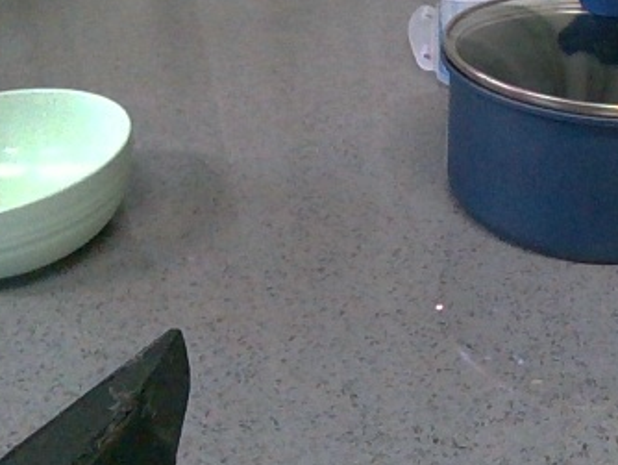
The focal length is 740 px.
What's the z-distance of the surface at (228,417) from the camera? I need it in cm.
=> approx. 30.2 cm
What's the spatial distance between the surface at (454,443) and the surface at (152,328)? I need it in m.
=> approx. 0.148 m
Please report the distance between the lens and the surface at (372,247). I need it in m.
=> approx. 0.387 m
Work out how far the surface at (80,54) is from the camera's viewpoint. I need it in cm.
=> approx. 65.9 cm
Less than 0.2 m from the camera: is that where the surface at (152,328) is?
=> nope
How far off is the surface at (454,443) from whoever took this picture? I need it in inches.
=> approx. 11.0 in
